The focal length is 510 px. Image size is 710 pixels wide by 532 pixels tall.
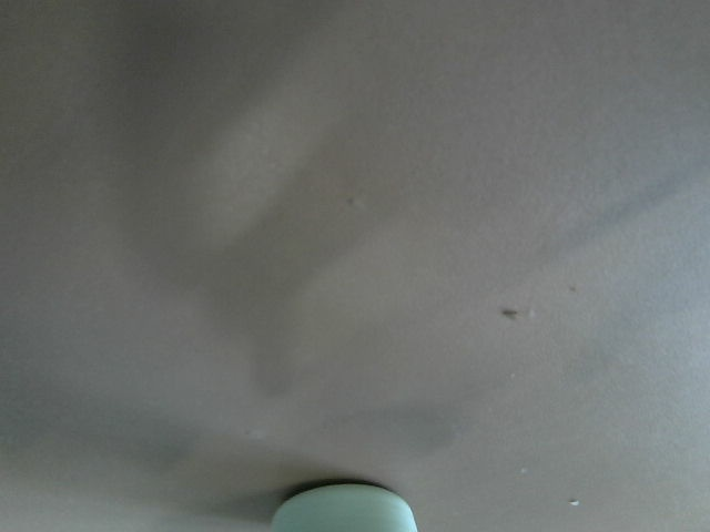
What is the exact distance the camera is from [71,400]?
15.6cm

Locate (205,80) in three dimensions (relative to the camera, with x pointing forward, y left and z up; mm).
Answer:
(92, 27, 33)

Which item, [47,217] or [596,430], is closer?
[47,217]

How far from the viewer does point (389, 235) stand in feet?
0.386

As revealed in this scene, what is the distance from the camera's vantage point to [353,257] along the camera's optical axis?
122 mm

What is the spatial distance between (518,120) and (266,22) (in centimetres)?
5.0

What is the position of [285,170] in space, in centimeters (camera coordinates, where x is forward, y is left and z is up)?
(10.5, 1.4, 1.9)

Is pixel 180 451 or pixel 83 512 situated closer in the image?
pixel 180 451

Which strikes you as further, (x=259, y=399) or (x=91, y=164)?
(x=259, y=399)

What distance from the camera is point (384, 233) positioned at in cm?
11.7

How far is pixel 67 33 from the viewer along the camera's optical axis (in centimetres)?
8.6

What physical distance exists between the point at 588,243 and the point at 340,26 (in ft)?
0.251

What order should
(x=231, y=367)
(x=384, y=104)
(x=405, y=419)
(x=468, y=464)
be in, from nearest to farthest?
(x=384, y=104), (x=231, y=367), (x=405, y=419), (x=468, y=464)

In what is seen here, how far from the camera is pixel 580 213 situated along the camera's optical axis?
116 mm

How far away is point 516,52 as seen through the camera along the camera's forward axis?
91mm

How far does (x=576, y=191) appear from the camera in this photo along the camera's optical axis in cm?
11.2

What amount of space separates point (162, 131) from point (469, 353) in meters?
0.100

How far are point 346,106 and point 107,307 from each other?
3.17 inches

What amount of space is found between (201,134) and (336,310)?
57 mm

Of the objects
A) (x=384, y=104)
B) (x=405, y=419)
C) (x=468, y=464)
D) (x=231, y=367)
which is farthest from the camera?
(x=468, y=464)

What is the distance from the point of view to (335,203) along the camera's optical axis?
0.111 metres

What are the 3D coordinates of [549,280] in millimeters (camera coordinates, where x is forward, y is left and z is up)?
(130, -49, -4)

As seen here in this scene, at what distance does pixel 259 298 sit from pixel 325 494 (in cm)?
10.5
